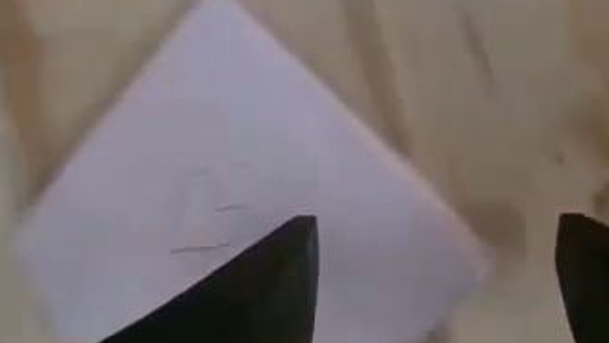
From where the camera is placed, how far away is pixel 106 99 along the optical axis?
0.135 metres

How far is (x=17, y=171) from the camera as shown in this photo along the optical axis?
0.146 m

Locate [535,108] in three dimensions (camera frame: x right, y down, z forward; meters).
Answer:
(0.043, -0.012, 0.106)

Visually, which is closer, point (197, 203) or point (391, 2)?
point (391, 2)

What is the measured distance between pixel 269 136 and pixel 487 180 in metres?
0.045

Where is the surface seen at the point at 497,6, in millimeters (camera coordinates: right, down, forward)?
(35, -30, 105)

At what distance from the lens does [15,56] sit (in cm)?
14.0

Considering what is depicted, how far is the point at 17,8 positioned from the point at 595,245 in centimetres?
12.6

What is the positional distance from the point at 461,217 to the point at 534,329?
0.087ft

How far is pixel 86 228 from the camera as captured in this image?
143 millimetres

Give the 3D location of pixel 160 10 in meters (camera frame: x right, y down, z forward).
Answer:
(-0.029, -0.033, 0.127)

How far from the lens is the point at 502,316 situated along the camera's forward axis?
11.7 cm

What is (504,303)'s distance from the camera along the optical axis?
4.58 inches

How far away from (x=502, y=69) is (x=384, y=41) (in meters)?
0.023

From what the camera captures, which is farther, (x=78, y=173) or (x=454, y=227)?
(x=78, y=173)

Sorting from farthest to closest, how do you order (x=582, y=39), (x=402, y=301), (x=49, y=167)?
(x=49, y=167)
(x=402, y=301)
(x=582, y=39)

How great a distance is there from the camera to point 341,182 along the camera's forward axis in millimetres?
122

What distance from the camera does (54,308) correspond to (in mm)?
151

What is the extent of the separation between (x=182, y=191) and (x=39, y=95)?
0.039 m

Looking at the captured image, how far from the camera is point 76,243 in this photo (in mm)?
145

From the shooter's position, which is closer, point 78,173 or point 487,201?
point 487,201

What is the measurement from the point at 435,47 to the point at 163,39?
0.057 metres

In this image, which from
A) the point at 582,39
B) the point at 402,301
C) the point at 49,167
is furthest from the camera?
the point at 49,167
